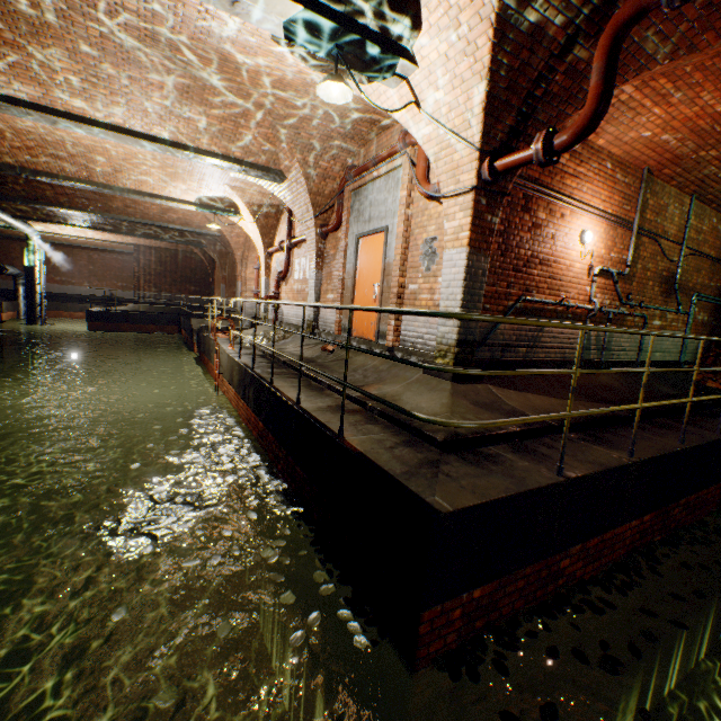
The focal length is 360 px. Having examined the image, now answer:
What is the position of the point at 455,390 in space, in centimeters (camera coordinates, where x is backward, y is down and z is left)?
(-489, 41, -129)

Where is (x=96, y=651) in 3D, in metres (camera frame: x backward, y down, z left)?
(-6.51, 5.26, 4.77)

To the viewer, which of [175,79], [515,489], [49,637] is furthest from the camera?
[49,637]

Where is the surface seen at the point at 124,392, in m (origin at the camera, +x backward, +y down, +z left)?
(-21.94, 1.95, 14.36)

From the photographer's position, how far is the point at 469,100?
4281 mm

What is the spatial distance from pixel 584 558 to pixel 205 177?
1217 cm

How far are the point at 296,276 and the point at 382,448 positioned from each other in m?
8.89

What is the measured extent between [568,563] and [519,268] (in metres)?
4.17

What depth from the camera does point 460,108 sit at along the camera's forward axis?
4.43 metres

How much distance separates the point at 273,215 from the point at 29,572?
38.7 feet

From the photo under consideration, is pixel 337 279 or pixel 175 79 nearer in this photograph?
pixel 175 79

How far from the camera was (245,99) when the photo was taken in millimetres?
6316

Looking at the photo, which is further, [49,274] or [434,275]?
[49,274]

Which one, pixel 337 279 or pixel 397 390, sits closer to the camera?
pixel 397 390

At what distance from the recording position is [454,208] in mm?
5031

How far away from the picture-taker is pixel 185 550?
8.70 metres

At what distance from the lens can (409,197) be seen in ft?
20.3

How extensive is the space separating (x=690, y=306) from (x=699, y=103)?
5427 mm

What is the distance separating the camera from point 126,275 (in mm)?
32125

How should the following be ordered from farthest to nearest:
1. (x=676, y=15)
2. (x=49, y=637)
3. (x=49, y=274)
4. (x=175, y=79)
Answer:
(x=49, y=274)
(x=49, y=637)
(x=175, y=79)
(x=676, y=15)

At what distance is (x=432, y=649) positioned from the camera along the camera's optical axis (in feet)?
8.72

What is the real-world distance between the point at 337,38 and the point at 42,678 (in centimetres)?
1056

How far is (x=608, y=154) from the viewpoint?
645 cm
